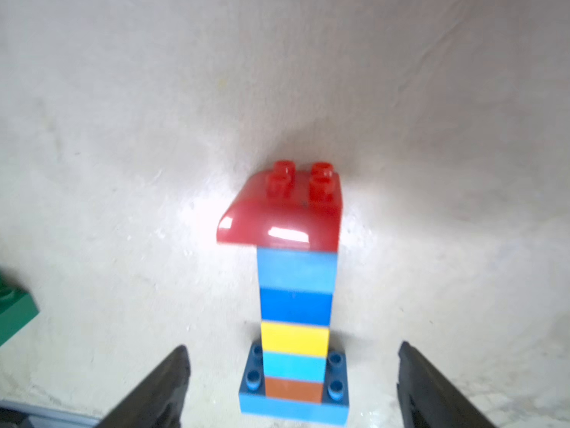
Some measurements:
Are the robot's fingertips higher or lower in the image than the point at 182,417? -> Higher.
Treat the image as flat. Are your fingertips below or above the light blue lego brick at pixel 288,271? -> Below.
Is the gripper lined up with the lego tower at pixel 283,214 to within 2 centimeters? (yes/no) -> No.
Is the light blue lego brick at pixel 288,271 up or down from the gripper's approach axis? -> Up.
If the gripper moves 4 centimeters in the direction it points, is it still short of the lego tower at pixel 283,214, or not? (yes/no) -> No.
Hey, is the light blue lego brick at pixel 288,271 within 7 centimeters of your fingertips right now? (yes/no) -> Yes.
